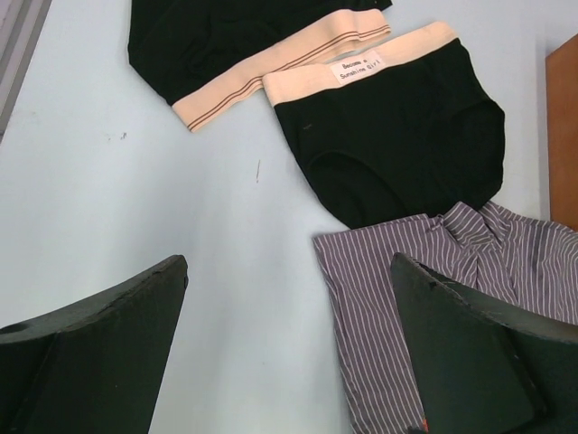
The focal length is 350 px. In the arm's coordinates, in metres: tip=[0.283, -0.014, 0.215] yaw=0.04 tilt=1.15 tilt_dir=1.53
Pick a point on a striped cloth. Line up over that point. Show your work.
Striped cloth: pixel (520, 259)
Going straight down, the gripper lands at: (252, 291)
Error right in the image ≈ 0.308 m
Error up in the image ≈ 0.038 m
Image right, in the arm's axes = (cos(yaw), sin(yaw)) = (cos(0.04), sin(0.04)) = (0.999, 0.040)
Image up, in the arm's axes = (-sin(yaw), cos(yaw)) = (-0.040, 0.999)
Move = error right × image right + error up × image up = 0.308 × (0.999, 0.040) + 0.038 × (-0.040, 0.999) = (0.306, 0.050) m
New position = tip + move = (0.283, -0.014) + (0.306, 0.050) = (0.589, 0.036) m
Distance to move = √(0.306² + 0.050²) = 0.310 m
Lined up to begin with (within 0.02 m)? 0.310 ≥ 0.02, so no
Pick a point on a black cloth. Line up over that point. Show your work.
Black cloth: pixel (402, 142)
Going straight down, the gripper lands at: (252, 291)
Error right in the image ≈ 0.167 m
Error up in the image ≈ 0.168 m
Image right, in the arm's axes = (cos(yaw), sin(yaw)) = (cos(0.04), sin(0.04)) = (0.999, 0.040)
Image up, in the arm's axes = (-sin(yaw), cos(yaw)) = (-0.040, 0.999)
Move = error right × image right + error up × image up = 0.167 × (0.999, 0.040) + 0.168 × (-0.040, 0.999) = (0.160, 0.175) m
New position = tip + move = (0.283, -0.014) + (0.160, 0.175) = (0.443, 0.161) m
Distance to move = √(0.160² + 0.175²) = 0.237 m
Lined up to begin with (within 0.02 m)? 0.237 ≥ 0.02, so no
